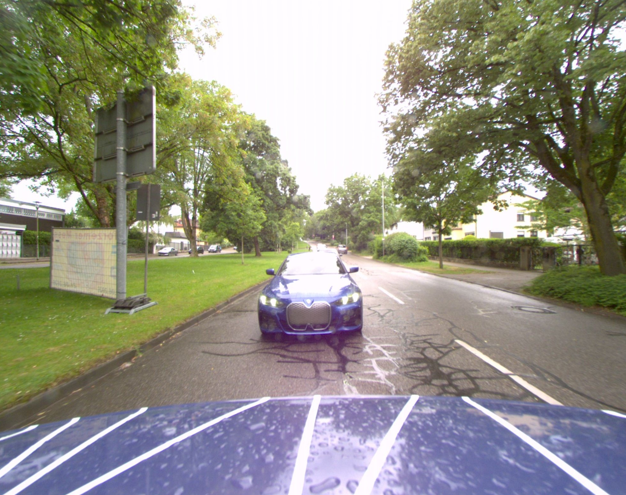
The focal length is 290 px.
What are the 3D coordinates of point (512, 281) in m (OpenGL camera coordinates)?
(8.93, -1.53, -12.69)

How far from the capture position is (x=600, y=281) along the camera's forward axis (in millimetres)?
7881

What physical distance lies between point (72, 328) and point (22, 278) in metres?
9.49

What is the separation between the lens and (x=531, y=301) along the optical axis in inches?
349

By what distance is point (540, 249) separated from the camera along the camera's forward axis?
15.7 m

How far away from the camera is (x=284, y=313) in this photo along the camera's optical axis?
4499 millimetres

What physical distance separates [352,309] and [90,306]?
21.5 ft

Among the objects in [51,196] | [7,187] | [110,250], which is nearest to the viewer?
[110,250]

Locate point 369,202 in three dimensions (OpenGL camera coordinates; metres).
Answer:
(8.91, 6.90, -44.48)

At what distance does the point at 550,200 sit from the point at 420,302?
29.2 ft

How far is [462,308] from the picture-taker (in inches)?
542

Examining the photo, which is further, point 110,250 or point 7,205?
point 7,205

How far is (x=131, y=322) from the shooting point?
19.9ft

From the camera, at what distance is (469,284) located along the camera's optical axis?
12.5 meters

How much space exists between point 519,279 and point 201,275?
15395 millimetres

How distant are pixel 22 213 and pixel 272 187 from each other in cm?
2864

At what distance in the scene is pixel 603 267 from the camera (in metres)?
7.96

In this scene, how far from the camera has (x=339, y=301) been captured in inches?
184

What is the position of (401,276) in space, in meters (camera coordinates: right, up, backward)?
(4.86, -1.61, -15.68)

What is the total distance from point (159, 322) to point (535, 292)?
11048 mm

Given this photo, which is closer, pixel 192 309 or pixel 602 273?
pixel 192 309

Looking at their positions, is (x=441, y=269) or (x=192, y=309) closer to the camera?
(x=192, y=309)

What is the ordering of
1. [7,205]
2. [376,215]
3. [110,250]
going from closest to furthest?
1. [110,250]
2. [7,205]
3. [376,215]
